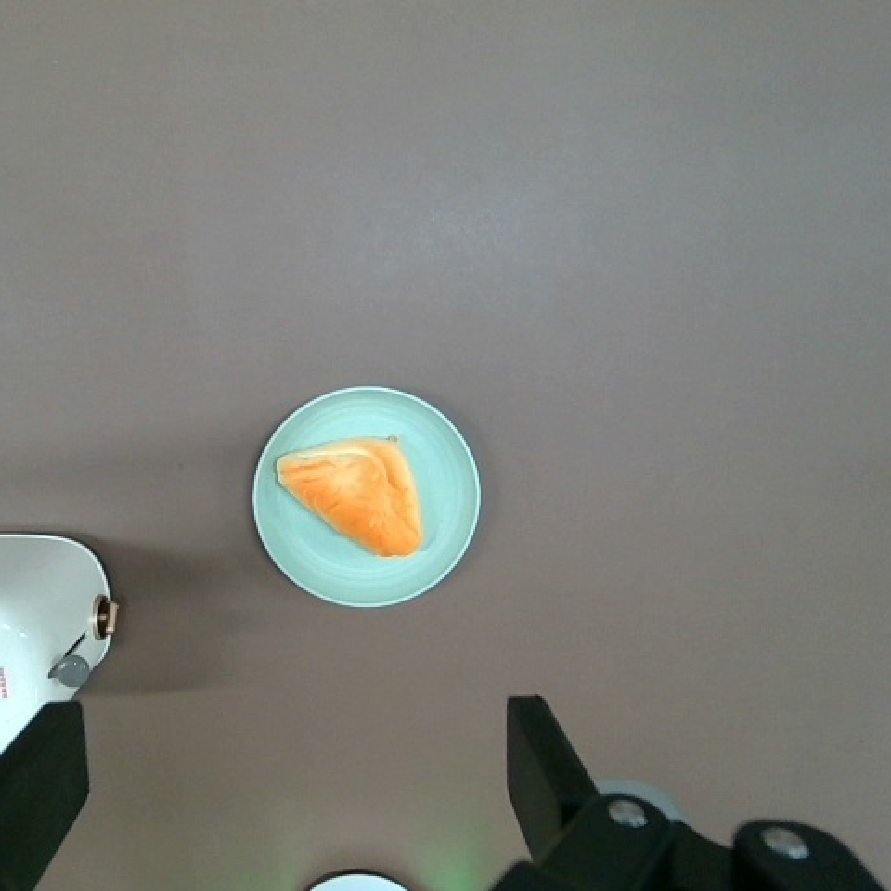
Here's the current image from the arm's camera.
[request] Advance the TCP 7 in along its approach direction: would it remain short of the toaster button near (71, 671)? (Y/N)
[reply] Y.
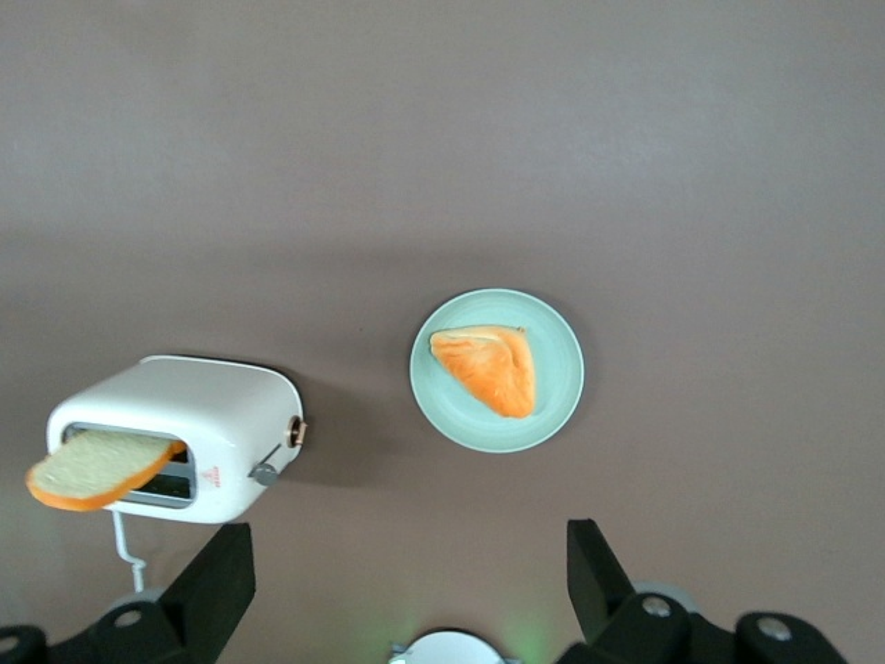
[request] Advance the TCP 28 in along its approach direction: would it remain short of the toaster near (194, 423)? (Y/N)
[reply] N.
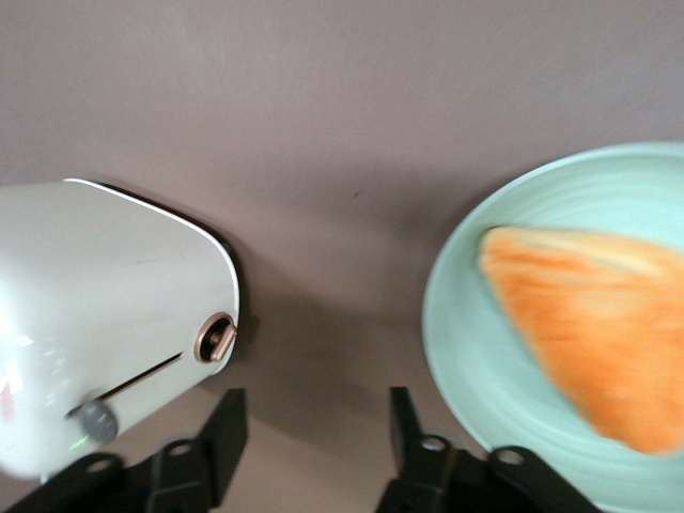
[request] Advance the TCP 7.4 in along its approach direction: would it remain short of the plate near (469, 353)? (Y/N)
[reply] N.
